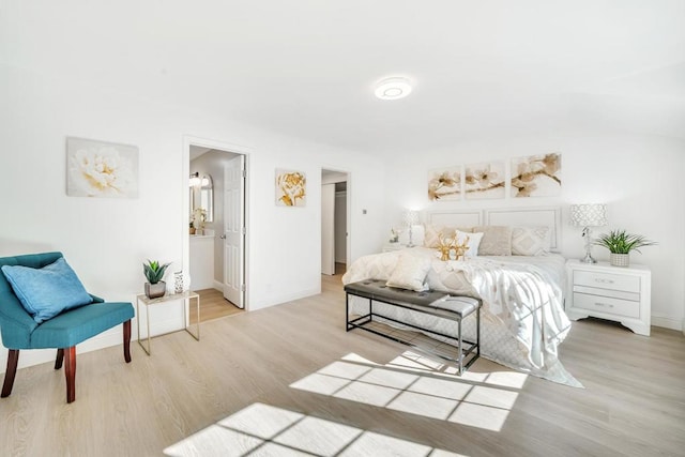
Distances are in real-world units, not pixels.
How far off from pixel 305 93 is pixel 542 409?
10.4 ft

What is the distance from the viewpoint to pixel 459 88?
104 inches

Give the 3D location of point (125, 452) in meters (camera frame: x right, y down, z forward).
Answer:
(-1.17, 1.21, 1.51)

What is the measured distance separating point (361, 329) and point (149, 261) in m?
2.37

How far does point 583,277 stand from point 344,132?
3530mm

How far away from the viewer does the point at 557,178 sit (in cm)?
388

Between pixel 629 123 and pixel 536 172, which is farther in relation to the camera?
pixel 536 172

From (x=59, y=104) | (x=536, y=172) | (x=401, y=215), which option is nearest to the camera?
(x=59, y=104)

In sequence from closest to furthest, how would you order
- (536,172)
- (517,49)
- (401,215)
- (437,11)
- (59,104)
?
(437,11)
(517,49)
(59,104)
(536,172)
(401,215)

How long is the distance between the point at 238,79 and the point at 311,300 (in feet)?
10.1

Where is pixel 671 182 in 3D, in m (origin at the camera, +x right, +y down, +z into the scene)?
(3.72, -0.52, 3.15)

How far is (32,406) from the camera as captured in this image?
1860mm

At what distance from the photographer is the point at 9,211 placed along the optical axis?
2285 mm

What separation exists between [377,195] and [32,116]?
4.81m

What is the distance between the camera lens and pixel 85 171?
2.59m

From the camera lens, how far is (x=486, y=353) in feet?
8.29

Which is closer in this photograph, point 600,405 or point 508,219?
point 600,405

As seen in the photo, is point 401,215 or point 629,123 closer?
point 629,123

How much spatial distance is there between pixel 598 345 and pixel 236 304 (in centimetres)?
426

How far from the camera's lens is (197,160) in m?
5.68

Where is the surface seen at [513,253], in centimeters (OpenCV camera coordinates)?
(226, 33, 369)

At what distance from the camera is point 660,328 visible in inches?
125

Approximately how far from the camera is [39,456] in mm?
1466
